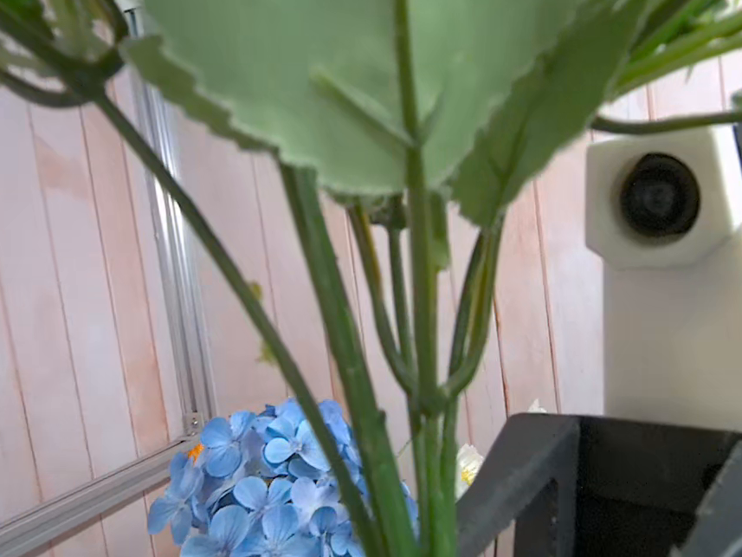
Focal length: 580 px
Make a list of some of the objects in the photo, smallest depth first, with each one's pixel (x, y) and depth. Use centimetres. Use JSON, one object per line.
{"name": "light blue flower", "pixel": [252, 493], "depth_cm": 35.7}
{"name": "light blue flower", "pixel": [318, 503], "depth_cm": 36.7}
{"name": "light blue flower", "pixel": [183, 504], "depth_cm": 36.7}
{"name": "light blue flower", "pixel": [300, 451], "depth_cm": 37.9}
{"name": "light blue flower", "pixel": [222, 455], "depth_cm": 38.8}

